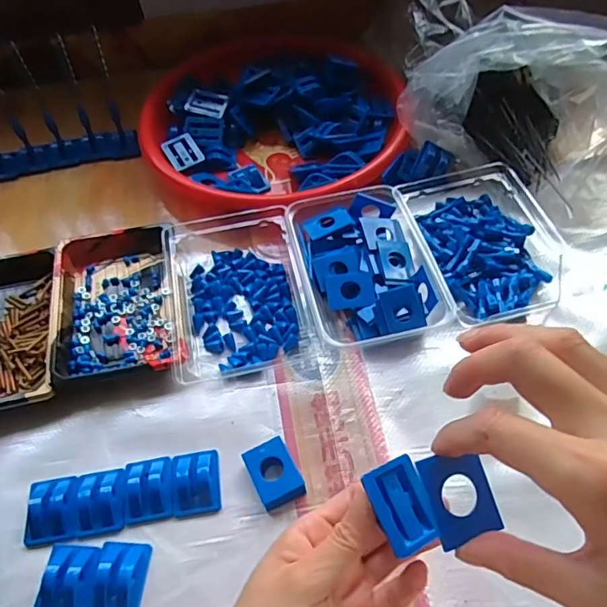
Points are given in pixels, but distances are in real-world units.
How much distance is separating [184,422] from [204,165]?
0.30 meters

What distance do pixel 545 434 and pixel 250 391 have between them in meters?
0.27

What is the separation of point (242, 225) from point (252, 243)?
23 millimetres

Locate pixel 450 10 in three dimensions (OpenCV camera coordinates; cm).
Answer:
(15.8, -31.6, 57.1)

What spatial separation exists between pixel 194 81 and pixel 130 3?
119mm

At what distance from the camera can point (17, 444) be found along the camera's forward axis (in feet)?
1.36

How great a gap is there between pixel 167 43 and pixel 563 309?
23.97 inches

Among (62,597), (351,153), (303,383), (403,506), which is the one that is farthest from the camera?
(351,153)

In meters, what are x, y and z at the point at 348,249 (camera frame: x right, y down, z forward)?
(0.041, -0.049, 0.482)

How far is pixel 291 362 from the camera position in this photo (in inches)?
17.57

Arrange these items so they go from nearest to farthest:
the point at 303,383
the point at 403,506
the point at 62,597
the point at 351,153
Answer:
1. the point at 403,506
2. the point at 62,597
3. the point at 303,383
4. the point at 351,153

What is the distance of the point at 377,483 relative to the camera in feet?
0.92

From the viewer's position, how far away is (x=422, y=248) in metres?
0.47

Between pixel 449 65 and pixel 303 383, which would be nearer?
pixel 303 383

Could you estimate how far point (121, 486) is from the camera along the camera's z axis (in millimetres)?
383

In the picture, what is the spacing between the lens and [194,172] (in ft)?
1.94

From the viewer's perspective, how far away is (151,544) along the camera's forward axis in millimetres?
368

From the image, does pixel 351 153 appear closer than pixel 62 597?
No

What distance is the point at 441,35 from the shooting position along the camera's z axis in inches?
21.90

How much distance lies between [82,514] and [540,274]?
415 millimetres

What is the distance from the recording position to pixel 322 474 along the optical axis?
0.39 metres

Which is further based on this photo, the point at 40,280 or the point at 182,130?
the point at 182,130

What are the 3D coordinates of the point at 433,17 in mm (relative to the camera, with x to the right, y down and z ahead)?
(137, -303, 561)
